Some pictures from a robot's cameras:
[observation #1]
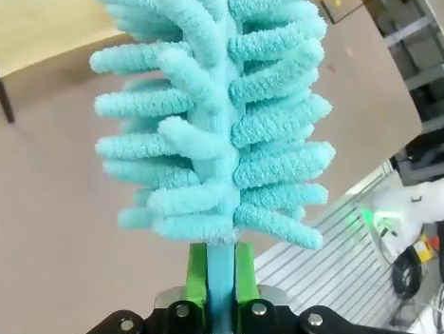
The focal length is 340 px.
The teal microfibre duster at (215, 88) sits 10.2cm from the camera.
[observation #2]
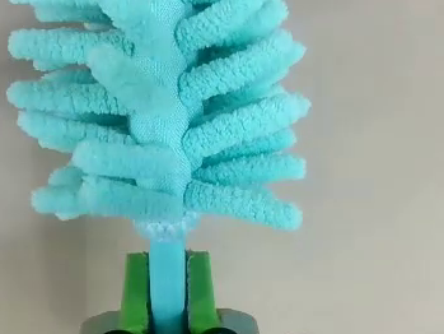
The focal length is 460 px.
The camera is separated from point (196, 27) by 10.9cm.
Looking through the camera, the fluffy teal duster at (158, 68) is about 11.1cm away.
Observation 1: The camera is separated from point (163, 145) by 10.9cm.
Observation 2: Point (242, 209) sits 12.2cm from the camera.
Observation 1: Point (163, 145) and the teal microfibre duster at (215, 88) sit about 2.5cm from each other.
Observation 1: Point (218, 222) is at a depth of 11.5cm.
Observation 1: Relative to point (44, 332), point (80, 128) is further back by 10.6cm.
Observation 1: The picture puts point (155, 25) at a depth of 10.7cm.
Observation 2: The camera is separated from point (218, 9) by 10.9cm.
